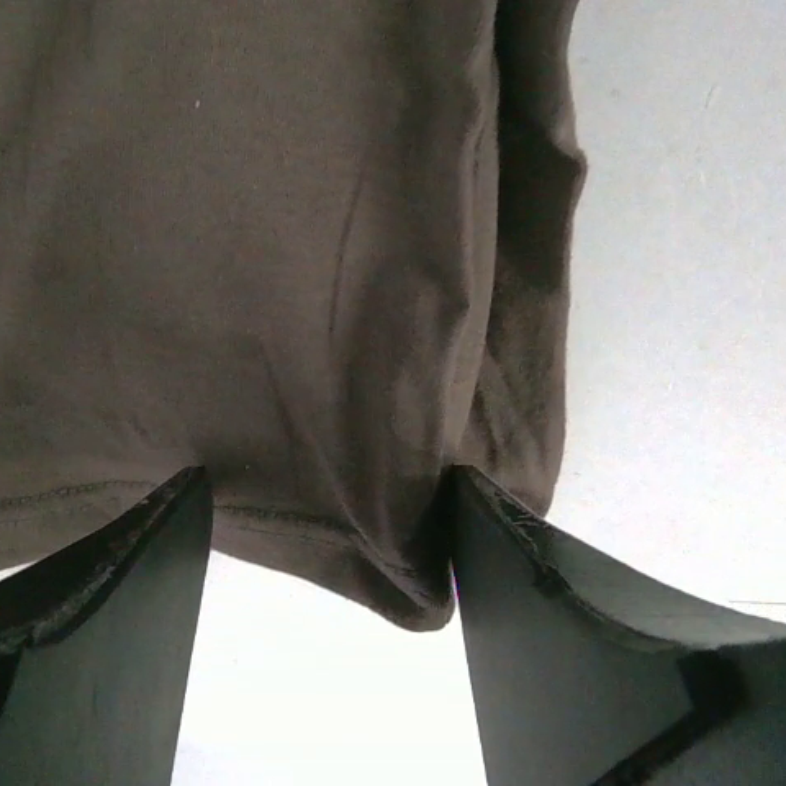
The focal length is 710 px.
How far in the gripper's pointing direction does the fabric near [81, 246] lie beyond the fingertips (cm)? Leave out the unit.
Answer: 2.5
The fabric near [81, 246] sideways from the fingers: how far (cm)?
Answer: left 4.6
